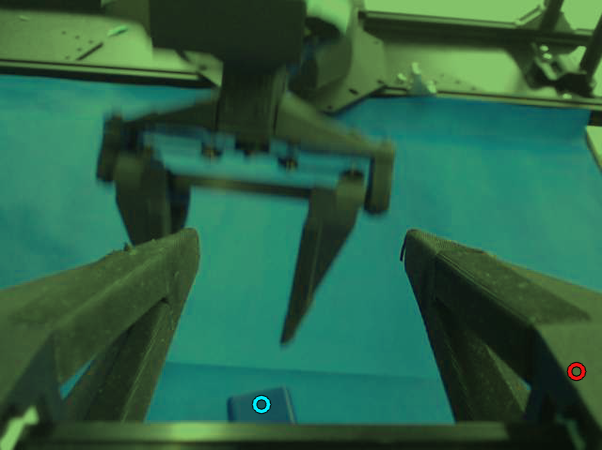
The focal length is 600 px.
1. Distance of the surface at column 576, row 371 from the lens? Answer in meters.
0.086 metres
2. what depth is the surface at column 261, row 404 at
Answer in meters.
0.377 metres
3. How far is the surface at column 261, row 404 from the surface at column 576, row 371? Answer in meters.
0.312 metres
